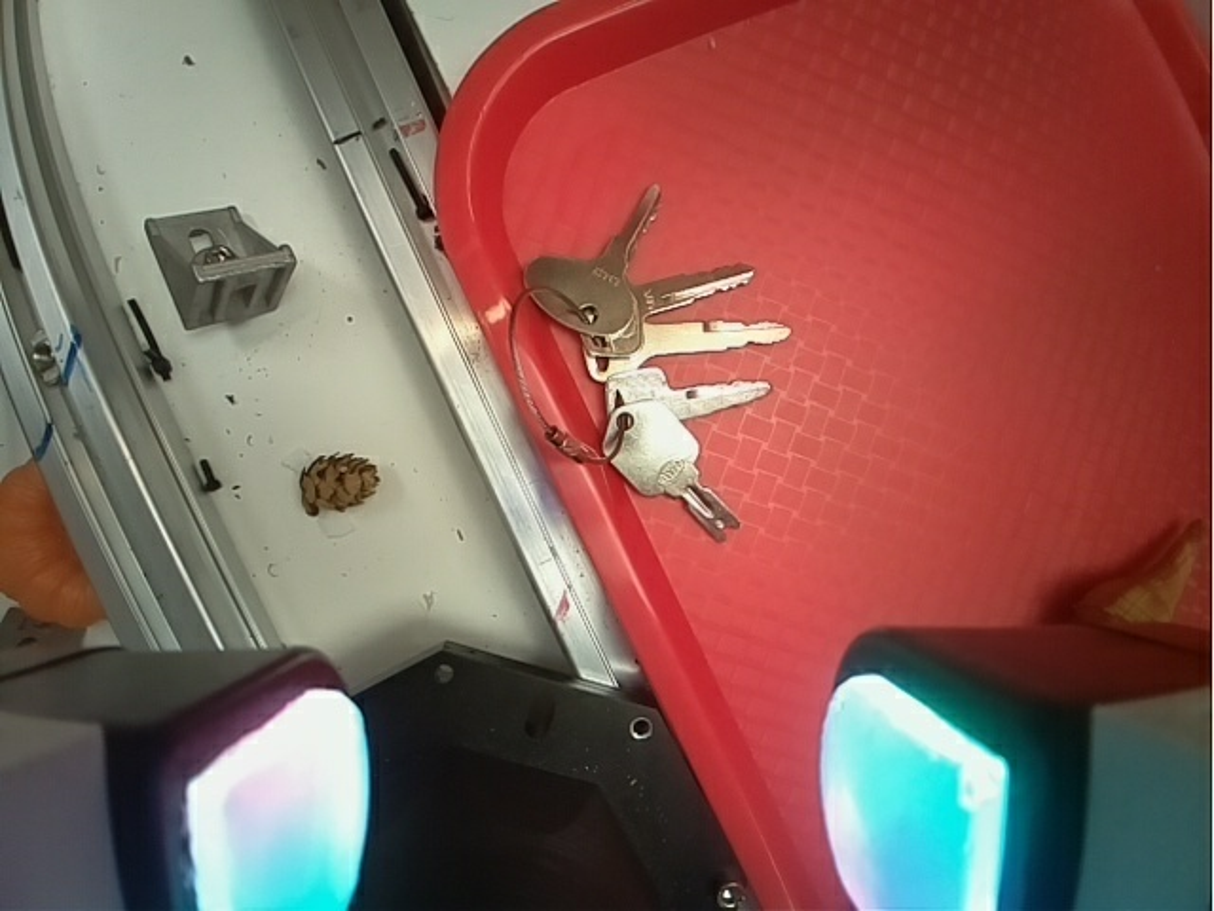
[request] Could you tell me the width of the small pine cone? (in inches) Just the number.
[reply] 1.0
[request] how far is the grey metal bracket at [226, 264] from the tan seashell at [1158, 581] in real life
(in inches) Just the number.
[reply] 12.0
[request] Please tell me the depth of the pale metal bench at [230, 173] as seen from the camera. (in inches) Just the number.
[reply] 7.9
